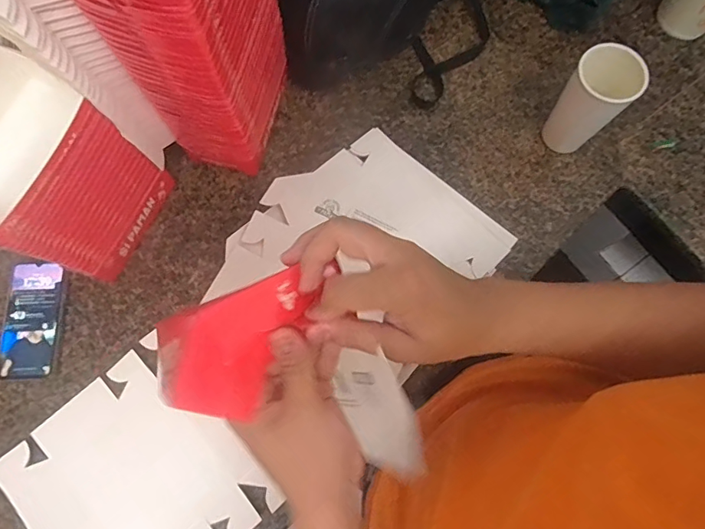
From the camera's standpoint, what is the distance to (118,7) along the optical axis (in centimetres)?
38.3

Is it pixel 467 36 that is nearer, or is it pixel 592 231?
pixel 467 36

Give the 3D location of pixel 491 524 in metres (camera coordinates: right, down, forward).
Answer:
(0.085, 0.159, 0.293)

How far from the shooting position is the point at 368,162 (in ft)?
2.362

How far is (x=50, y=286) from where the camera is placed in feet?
2.211

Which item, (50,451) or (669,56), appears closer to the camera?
(50,451)

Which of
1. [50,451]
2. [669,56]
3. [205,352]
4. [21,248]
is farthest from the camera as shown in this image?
[669,56]

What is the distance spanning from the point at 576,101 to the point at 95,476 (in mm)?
799

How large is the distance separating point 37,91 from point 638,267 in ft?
3.108

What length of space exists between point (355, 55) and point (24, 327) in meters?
0.604

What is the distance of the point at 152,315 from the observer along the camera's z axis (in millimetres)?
674

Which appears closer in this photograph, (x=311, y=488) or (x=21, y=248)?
(x=311, y=488)

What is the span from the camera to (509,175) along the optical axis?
730 millimetres

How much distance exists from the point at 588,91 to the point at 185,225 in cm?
58.5

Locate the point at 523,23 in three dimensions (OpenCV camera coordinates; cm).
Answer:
(29.1, -41.1, 78.9)

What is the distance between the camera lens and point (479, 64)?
0.772m

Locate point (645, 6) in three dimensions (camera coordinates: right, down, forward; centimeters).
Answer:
(49.7, -43.8, 78.3)

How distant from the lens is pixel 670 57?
76.9 centimetres

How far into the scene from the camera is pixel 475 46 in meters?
0.775

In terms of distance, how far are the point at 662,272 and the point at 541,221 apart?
276 millimetres

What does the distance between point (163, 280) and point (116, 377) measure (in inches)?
5.64

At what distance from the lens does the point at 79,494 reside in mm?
616

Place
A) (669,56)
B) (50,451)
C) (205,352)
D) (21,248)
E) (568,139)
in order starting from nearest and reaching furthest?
(205,352) → (21,248) → (50,451) → (568,139) → (669,56)
